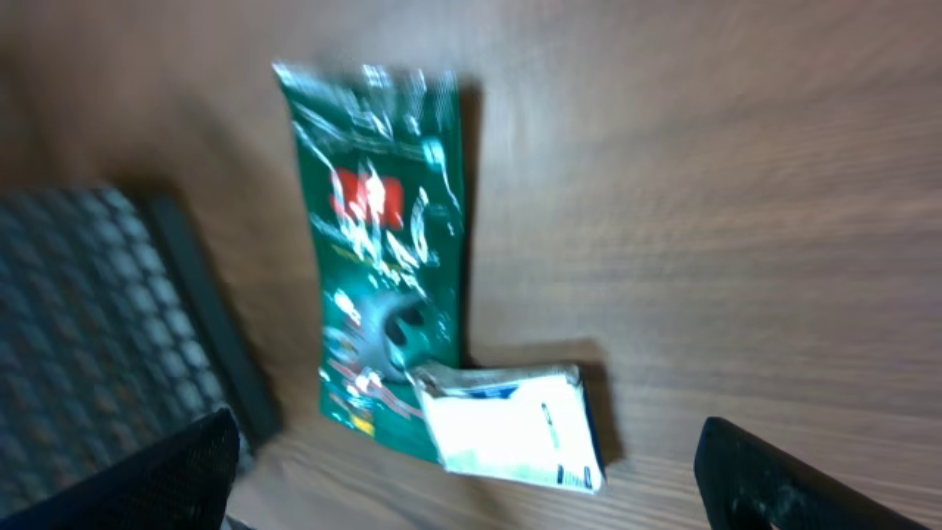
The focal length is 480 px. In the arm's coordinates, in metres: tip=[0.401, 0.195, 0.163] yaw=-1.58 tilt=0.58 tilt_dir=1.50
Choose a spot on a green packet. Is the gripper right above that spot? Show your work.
Green packet: at (374, 117)
Spot straight below the gripper: (666, 219)
Error right in the image ~ -0.172 m
Error up in the image ~ 0.039 m
Image right, in the arm's axes = (cos(yaw), sin(yaw)) = (cos(-1.58), sin(-1.58)) = (-0.009, -1.000)
Image up, in the arm's axes = (-sin(yaw), cos(yaw)) = (1.000, -0.009)
Move = error right * image right + error up * image up = -0.172 * (-0.009, -1.000) + 0.039 * (1.000, -0.009) = (0.041, 0.172) m
Goal = tip + move = (0.401, 0.195) + (0.041, 0.172) = (0.442, 0.367) m
Distance to move = sqrt(0.041**2 + 0.172**2) = 0.177 m
Lined up (within 0.02 m)? 0.177 >= 0.02, so no
